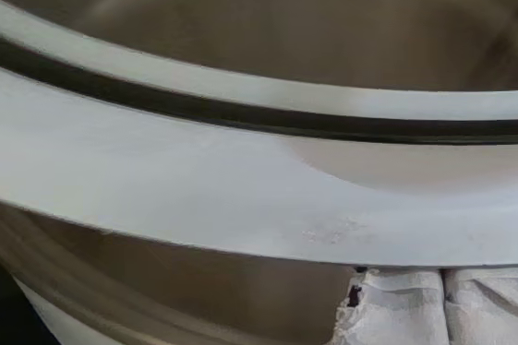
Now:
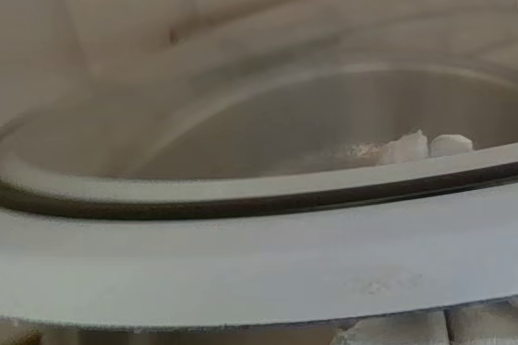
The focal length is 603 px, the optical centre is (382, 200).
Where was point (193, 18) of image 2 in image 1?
out of view
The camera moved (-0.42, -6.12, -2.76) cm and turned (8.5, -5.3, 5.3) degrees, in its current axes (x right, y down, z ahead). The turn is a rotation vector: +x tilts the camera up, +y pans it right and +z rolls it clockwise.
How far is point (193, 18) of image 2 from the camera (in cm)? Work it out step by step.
Match in image 1: out of view, so can't triangulate
Depth by eye ≈ 39.7 cm
